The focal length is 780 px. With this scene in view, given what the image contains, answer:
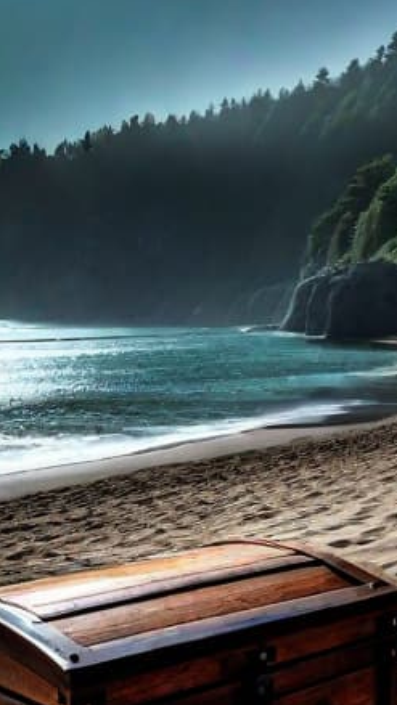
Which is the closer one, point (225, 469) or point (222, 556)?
point (222, 556)

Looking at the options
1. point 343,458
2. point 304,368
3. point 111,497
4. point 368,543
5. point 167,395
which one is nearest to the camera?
point 368,543

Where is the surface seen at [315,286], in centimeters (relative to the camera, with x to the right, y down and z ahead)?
(934, -509, 6412)

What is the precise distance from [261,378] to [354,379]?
4034 millimetres

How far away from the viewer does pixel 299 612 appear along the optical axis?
2.33 m

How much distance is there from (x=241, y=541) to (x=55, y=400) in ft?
76.3

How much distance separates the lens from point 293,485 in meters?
9.92

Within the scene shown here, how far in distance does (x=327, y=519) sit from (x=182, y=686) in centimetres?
573

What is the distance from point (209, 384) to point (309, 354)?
16457mm

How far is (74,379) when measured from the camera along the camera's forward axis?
34248 mm

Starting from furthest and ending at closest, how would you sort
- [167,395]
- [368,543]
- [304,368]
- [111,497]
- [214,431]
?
[304,368] → [167,395] → [214,431] → [111,497] → [368,543]

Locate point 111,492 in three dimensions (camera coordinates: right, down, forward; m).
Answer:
(-1.18, 1.91, 10.39)

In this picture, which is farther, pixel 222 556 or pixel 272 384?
pixel 272 384

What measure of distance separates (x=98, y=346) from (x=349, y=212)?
99.0 feet

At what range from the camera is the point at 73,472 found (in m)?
12.5

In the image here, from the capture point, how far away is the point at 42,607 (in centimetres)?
214

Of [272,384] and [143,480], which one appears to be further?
[272,384]

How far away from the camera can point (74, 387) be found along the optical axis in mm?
30104

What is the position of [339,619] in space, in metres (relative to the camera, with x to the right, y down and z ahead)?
(0.45, 0.86, 2.47)

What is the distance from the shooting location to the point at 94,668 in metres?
1.85

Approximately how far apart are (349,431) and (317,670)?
13.2 meters

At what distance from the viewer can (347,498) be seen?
28.4ft

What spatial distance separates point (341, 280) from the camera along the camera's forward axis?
57.8m
